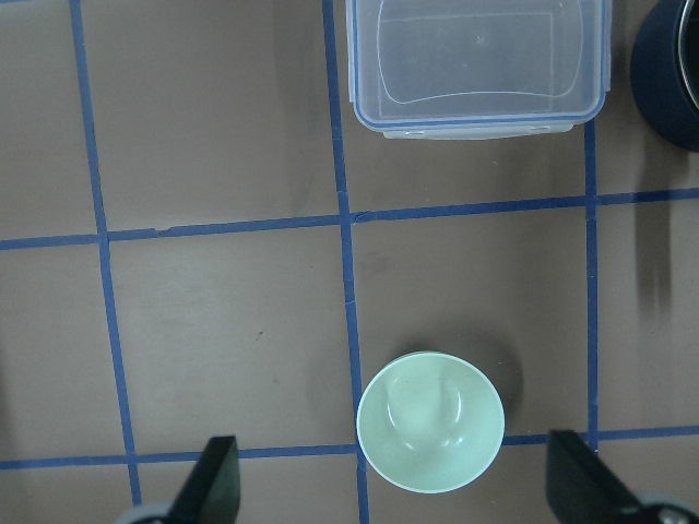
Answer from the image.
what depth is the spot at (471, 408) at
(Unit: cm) It's about 49.1 centimetres away.
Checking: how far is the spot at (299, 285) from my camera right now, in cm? Close to 50.8 centimetres.
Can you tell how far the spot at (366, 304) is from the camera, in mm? Its depth is about 507 millimetres.
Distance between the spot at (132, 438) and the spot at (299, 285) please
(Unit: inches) Roughly 9.6 inches in a straight line.
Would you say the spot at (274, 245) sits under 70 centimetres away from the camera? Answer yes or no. Yes
